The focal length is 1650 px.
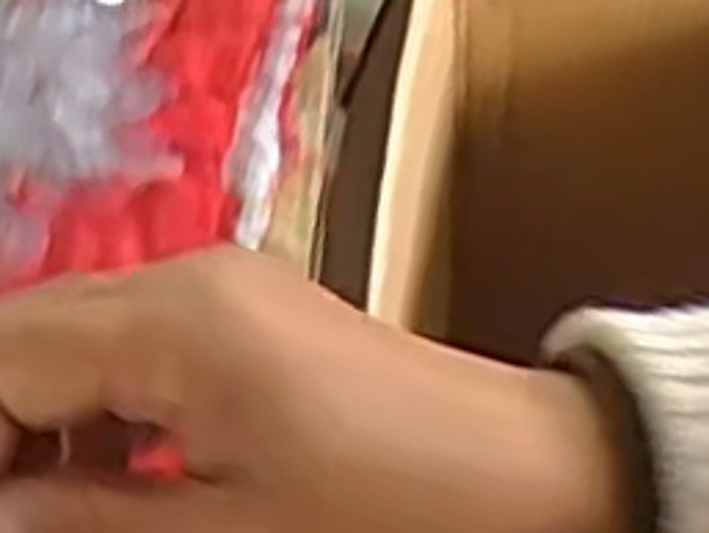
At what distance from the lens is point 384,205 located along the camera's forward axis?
996mm

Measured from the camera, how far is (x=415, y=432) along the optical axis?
12.14 inches

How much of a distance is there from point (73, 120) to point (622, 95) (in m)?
0.523

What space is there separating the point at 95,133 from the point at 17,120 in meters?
0.026

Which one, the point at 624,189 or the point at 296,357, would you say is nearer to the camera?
the point at 296,357

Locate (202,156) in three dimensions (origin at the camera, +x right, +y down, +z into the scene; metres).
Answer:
(-0.045, -0.033, 0.485)

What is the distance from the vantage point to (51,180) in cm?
47.4

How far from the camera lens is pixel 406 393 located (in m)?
0.310

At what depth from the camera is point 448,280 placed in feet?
3.320

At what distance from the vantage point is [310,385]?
0.992 feet

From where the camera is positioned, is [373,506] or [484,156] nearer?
[373,506]

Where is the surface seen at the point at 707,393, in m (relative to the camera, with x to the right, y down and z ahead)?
(0.067, 0.024, 0.322)

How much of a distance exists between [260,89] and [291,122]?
0.014 meters

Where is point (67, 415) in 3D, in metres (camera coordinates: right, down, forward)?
(-0.053, 0.027, 0.299)

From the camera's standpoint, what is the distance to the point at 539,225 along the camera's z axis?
100.6 centimetres

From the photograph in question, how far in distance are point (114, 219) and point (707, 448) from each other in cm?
21.0

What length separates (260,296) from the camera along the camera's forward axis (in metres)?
0.309

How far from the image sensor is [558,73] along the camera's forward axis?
0.943m

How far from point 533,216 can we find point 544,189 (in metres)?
0.020

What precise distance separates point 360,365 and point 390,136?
678 mm
